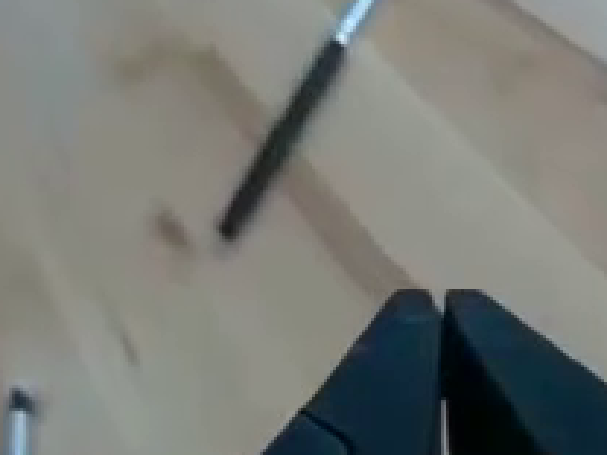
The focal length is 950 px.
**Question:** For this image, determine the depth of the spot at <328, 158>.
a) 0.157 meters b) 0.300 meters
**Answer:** b

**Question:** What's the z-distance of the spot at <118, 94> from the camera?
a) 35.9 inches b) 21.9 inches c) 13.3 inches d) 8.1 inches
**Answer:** c

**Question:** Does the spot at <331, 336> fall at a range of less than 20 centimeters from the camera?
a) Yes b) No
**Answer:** b

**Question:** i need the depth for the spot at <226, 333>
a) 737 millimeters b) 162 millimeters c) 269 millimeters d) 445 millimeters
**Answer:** c

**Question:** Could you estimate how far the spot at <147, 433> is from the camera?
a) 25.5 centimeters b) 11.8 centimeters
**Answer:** a

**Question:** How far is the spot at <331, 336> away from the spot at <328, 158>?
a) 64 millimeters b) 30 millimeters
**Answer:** a

